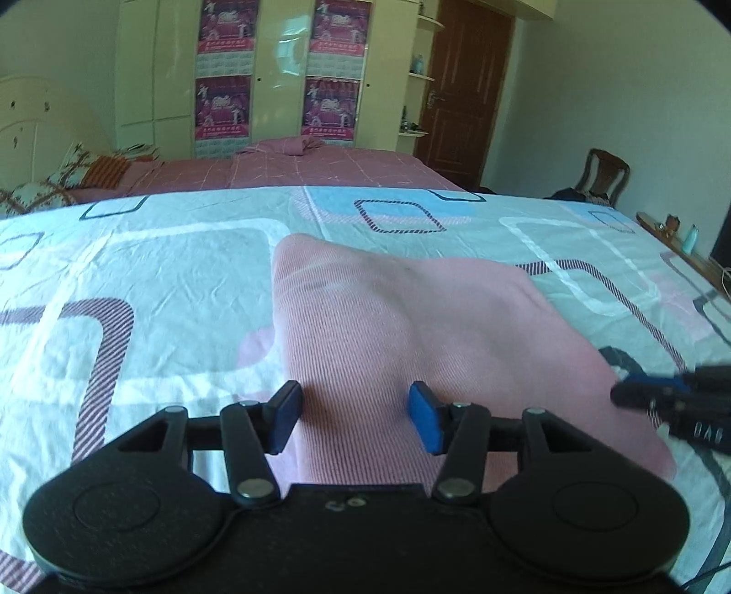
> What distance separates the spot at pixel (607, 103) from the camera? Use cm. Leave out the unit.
163.8
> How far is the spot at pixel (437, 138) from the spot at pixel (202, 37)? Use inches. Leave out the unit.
87.0
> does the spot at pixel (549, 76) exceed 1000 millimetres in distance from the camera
Yes
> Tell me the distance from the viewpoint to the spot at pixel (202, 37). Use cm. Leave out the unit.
148.5
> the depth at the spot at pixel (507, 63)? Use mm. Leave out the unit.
2444
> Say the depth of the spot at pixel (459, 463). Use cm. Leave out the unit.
6.9
